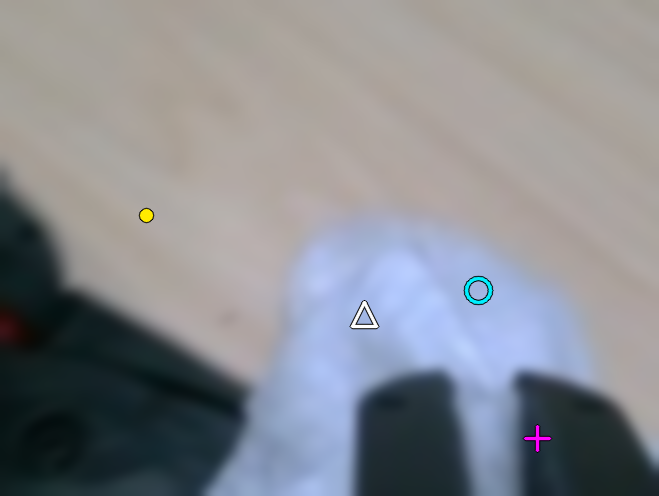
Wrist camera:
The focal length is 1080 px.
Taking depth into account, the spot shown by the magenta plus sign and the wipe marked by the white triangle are 0.02 m apart.
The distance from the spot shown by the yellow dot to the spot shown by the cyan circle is 0.12 m.
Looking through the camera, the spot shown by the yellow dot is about 0.21 m away.
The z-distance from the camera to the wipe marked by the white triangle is 0.10 m.
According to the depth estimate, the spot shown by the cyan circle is 0.10 m from the camera.
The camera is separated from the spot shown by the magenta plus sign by 0.09 m.
